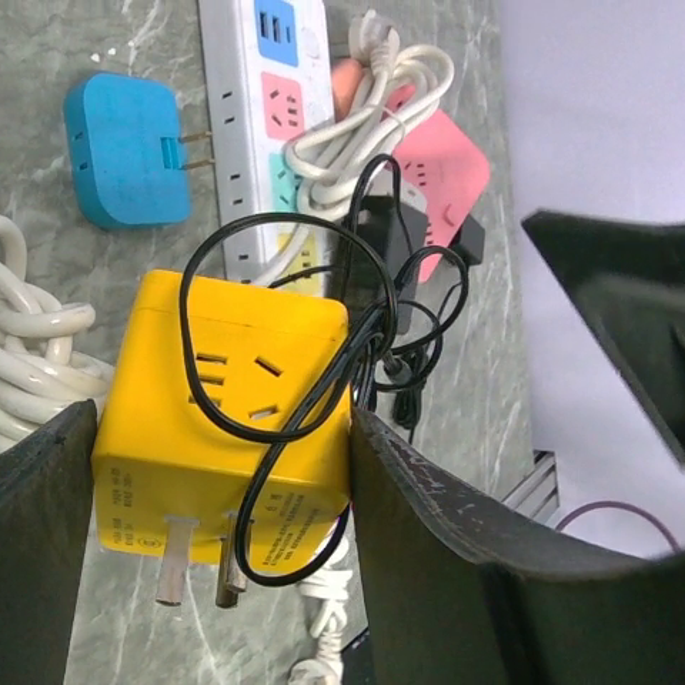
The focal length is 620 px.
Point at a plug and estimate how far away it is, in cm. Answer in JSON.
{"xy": [132, 164], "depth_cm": 27.2}
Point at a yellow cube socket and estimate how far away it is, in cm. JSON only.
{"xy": [173, 467], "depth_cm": 13.5}
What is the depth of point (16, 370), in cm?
19.4
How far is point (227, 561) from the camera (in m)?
0.15
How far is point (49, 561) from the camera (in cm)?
10.8
